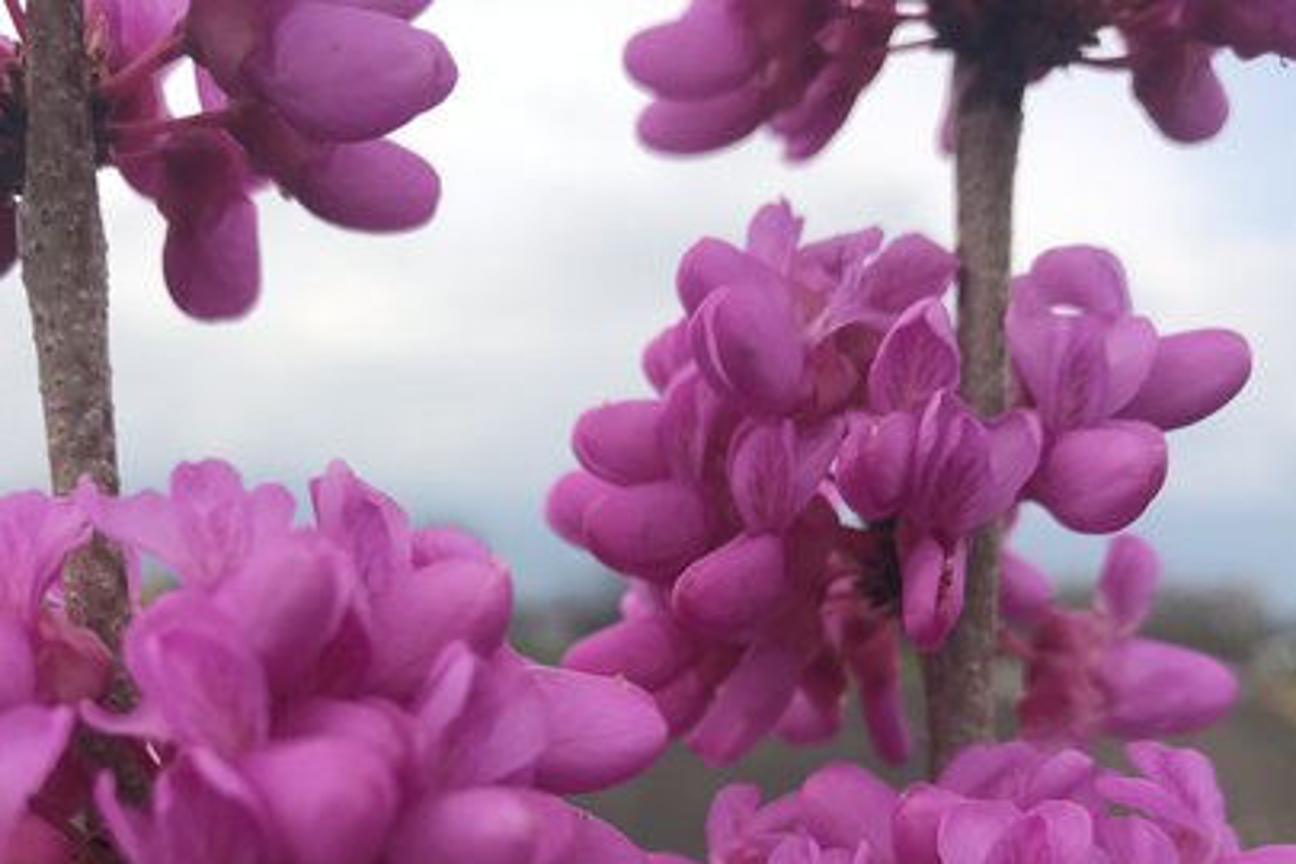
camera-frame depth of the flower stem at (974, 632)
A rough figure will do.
About 0.20m.
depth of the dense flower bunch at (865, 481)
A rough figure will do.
About 0.19m.
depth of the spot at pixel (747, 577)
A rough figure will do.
About 0.19m.
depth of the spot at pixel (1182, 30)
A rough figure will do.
About 0.21m.
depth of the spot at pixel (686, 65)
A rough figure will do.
About 0.21m.
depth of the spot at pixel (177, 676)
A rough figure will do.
About 0.15m.
